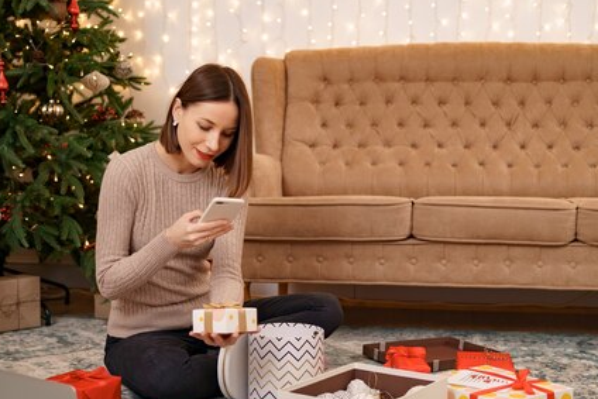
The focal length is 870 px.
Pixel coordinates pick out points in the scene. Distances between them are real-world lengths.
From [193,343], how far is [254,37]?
2.10 m

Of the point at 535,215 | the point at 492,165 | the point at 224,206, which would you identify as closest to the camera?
the point at 224,206

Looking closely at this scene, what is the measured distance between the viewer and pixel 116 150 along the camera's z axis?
3.33 meters

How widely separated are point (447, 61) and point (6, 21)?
1.79m

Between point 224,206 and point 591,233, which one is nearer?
point 224,206

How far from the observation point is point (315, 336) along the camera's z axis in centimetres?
210

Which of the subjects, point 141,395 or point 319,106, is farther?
point 319,106

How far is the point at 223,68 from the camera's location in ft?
7.06

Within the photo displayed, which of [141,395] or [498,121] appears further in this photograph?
[498,121]

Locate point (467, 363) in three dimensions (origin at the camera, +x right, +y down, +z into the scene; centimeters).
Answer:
(46, 45, 240)

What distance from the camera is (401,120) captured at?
12.3ft

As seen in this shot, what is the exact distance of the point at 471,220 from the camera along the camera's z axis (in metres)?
3.03

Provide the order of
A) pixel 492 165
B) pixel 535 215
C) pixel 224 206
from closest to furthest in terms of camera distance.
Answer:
1. pixel 224 206
2. pixel 535 215
3. pixel 492 165

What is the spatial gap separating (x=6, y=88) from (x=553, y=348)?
211cm

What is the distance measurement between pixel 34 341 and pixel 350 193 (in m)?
1.40

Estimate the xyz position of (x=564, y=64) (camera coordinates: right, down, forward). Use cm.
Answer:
(111, -57, 370)

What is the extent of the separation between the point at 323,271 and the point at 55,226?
3.30 ft

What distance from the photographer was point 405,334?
314cm

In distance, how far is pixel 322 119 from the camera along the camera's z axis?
12.3 feet

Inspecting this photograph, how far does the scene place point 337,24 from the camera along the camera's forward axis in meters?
4.01

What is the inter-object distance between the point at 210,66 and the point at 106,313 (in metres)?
1.57

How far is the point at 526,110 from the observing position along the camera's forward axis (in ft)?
12.1

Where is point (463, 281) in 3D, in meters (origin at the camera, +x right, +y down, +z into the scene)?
(0.57, 0.29, 3.07)
